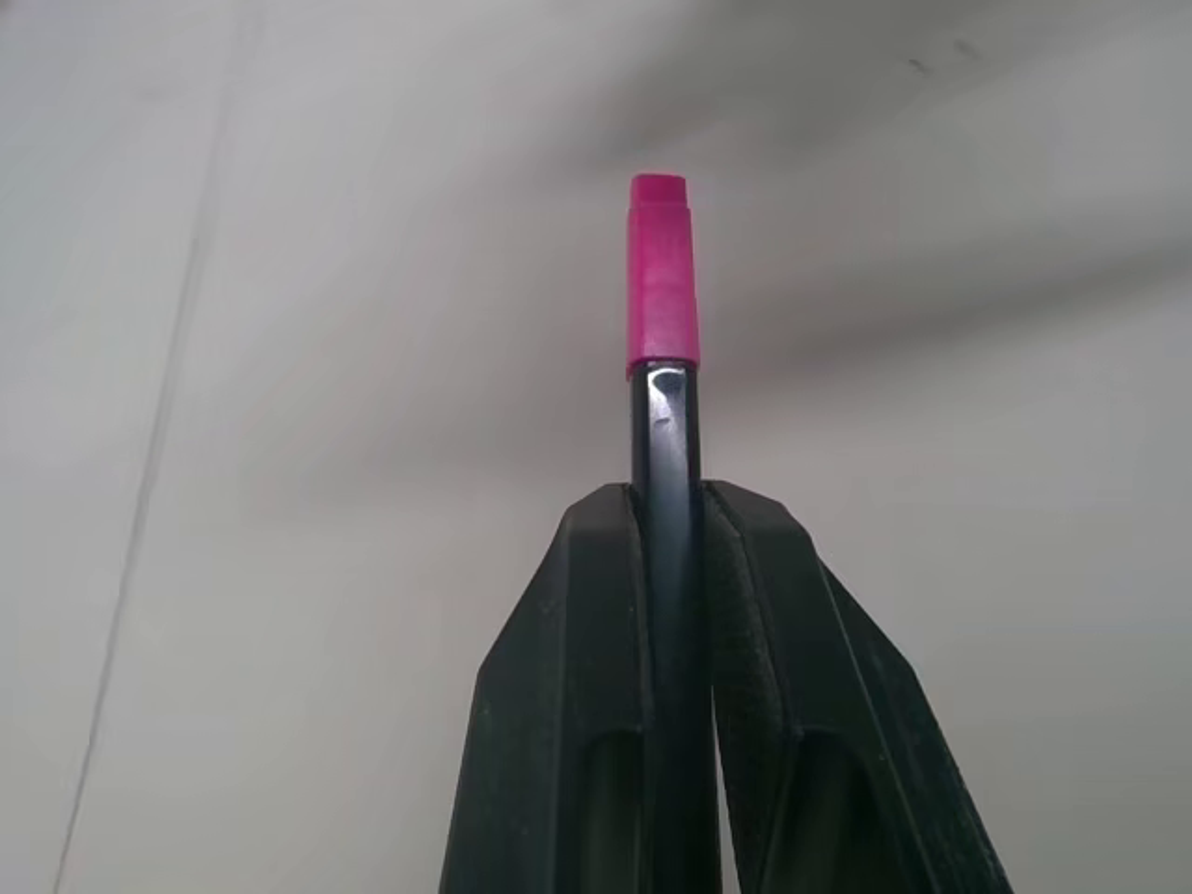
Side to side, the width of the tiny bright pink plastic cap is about 0.4 inches.
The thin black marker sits 3.8 inches from the camera.
